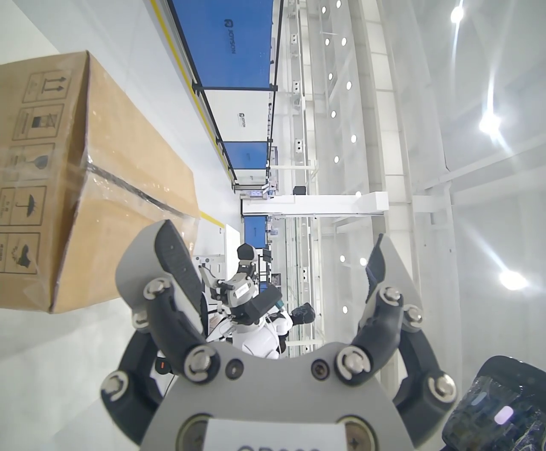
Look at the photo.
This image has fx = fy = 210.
The distance of the box located at (85, 171) from point (115, 100) is about 0.102 meters.
The distance of point (121, 144) from point (62, 363) is about 0.366 meters.
Measured point to point, point (245, 6) and point (56, 160) are 2.595 meters apart.
